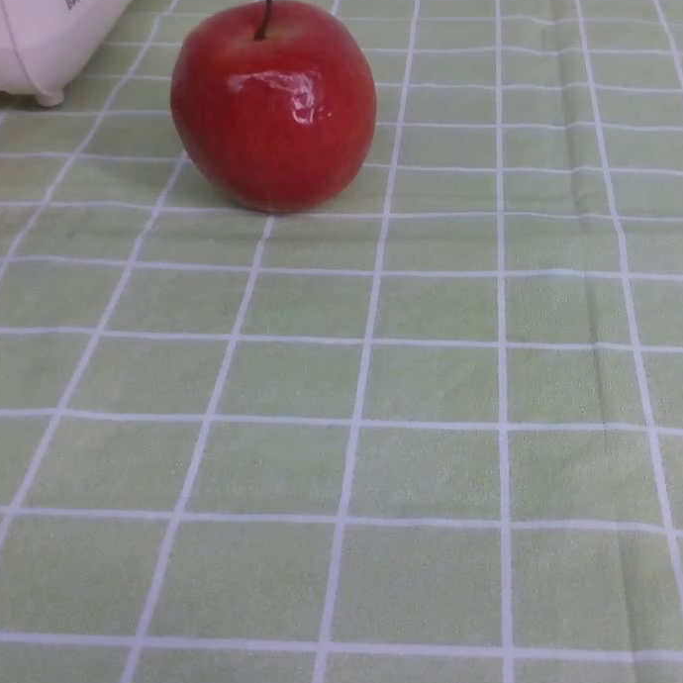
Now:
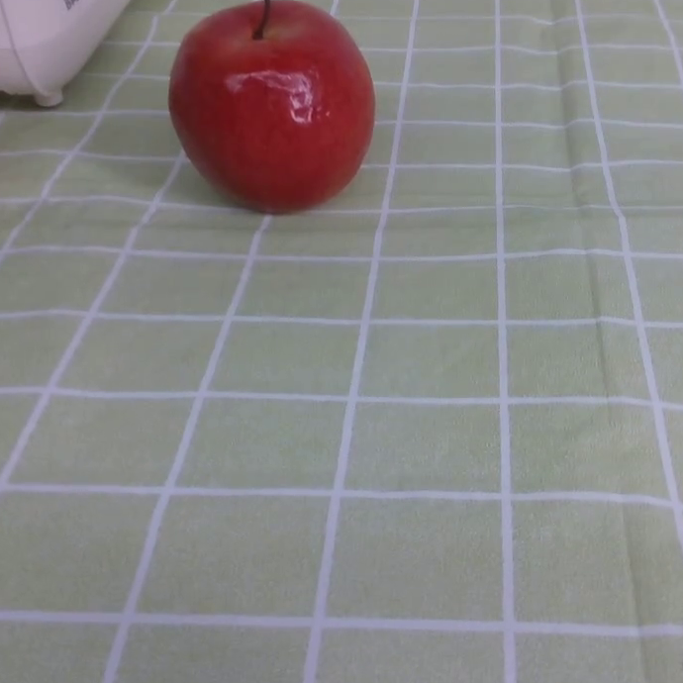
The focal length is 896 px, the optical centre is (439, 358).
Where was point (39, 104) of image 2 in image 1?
[40, 104]
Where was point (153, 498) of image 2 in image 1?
[163, 523]
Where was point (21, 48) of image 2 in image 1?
[22, 48]
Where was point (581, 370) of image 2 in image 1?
[579, 392]
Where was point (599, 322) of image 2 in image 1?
[596, 347]
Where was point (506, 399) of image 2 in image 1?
[505, 425]
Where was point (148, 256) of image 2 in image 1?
[153, 268]
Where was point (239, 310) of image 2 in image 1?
[244, 328]
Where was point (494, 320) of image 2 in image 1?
[494, 342]
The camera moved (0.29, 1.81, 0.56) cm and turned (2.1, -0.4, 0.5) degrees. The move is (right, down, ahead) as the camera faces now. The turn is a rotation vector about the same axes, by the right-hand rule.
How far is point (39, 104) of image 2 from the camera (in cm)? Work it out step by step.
In image 1: (40, 104)
Lens distortion: small
Without the rotation = (40, 104) rotated by (-2.1, 0.4, -0.5) degrees = (49, 143)
Shift in y = 143 − 104 = 39 px
Pixels from centre = 143 − 358 = -215 px
Depth = (focal length × move down − pixels from centre × move ahead) / shift = (896 × 1.81 − (-215) × 0.56) / 39 = (1621.76 − (-120.4)) / 39 = 1742.16 / 39 = 44.7 cm
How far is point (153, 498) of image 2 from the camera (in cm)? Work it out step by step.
In image 1: (163, 523)
Lens distortion: small
Without the rotation = (163, 523) rotated by (-2.1, 0.4, -0.5) degrees = (169, 559)
Shift in y = 559 − 498 = 61 px
Pixels from centre = 559 − 358 = 201 px
Depth = (focal length × move down − pixels from centre × move ahead) / shift = (896 × 1.81 − 201 × 0.56) / 61 = (1621.76 − 112.56) / 61 = 1509.2 / 61 = 24.7 cm
